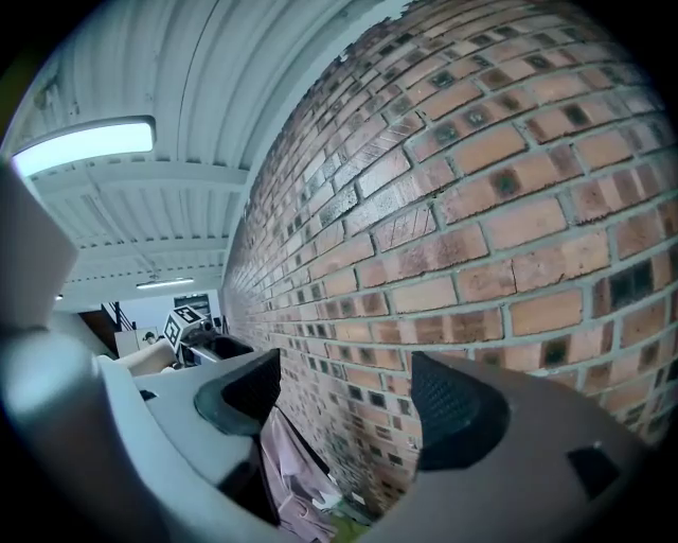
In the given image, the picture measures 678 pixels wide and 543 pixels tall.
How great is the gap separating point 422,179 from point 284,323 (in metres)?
0.707

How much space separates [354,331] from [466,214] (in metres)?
0.326

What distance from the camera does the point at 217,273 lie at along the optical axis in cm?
313.4

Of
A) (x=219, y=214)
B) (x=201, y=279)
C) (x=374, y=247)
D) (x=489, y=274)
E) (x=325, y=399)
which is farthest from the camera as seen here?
(x=201, y=279)

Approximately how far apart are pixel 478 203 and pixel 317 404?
80.4 cm

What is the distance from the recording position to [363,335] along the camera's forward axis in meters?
0.350

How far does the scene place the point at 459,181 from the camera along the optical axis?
190 mm

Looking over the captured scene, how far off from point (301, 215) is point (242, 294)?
1.280m

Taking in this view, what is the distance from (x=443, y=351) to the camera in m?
0.227

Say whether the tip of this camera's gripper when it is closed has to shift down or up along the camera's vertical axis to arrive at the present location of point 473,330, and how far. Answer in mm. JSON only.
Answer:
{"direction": "down", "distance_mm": 32}

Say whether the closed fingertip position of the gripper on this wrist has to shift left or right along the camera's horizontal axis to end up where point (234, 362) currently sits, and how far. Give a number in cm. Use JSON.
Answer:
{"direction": "left", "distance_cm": 4.2}

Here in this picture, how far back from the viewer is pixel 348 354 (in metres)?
0.393

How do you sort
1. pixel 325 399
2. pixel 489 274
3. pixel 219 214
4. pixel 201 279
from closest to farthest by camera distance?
pixel 489 274
pixel 325 399
pixel 219 214
pixel 201 279

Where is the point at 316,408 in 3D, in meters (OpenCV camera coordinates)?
(-0.115, 0.585, 0.568)

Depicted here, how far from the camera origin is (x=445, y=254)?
0.220m

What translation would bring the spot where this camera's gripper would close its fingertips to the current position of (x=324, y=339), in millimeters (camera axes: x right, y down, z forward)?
(-47, 147, 356)

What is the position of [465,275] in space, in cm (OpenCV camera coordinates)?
(18.0, 0.2, 20.1)

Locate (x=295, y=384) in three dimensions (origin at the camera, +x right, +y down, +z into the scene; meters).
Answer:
(-0.239, 0.556, 0.694)

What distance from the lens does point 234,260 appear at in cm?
155.2

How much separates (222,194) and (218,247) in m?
1.151

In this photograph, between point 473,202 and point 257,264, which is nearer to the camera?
point 473,202

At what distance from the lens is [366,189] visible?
0.313 metres

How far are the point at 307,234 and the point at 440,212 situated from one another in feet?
1.209

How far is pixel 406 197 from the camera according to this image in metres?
0.255

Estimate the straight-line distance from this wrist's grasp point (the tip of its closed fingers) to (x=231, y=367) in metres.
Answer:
0.067

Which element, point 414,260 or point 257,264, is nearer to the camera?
point 414,260
